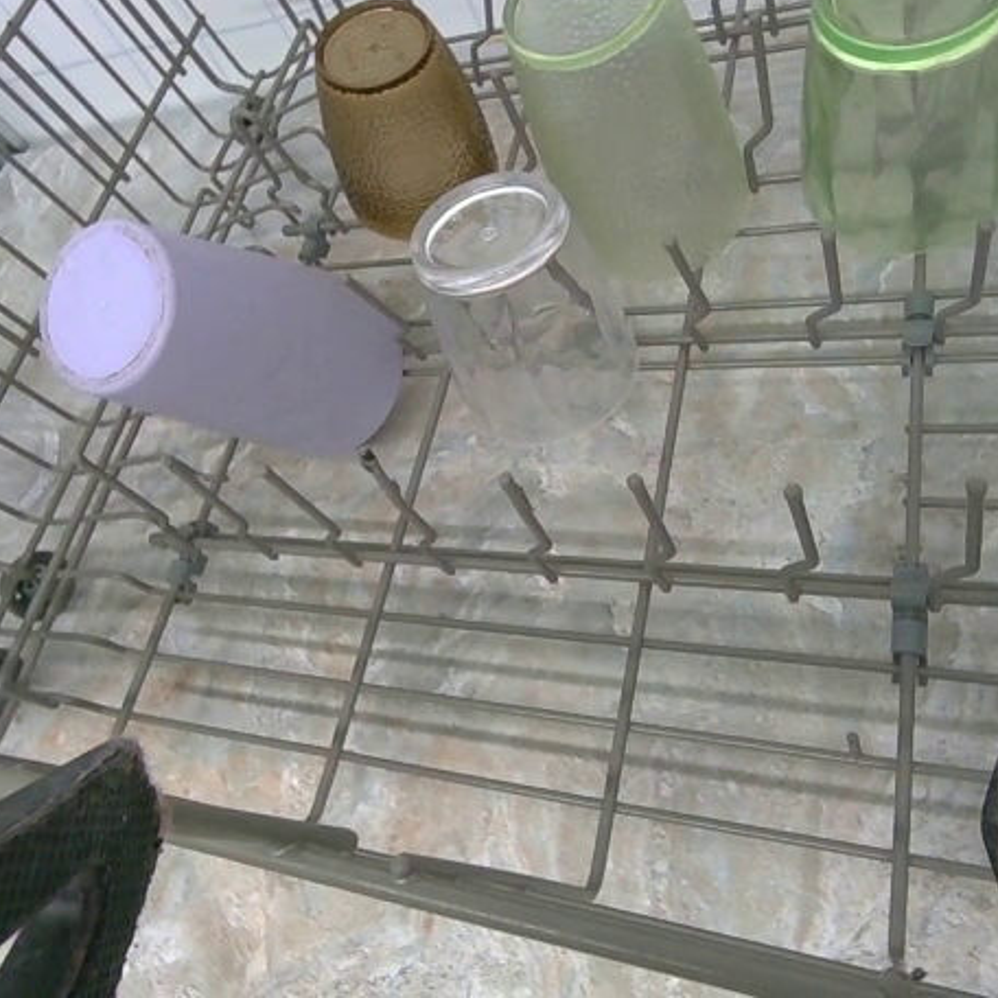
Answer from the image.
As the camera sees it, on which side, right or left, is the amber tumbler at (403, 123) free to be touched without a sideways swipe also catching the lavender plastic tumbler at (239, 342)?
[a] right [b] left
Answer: [a]
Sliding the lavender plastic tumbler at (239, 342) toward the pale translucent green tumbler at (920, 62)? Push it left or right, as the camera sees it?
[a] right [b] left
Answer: [a]
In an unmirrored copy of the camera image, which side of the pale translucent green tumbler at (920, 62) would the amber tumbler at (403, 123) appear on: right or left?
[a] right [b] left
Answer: [b]
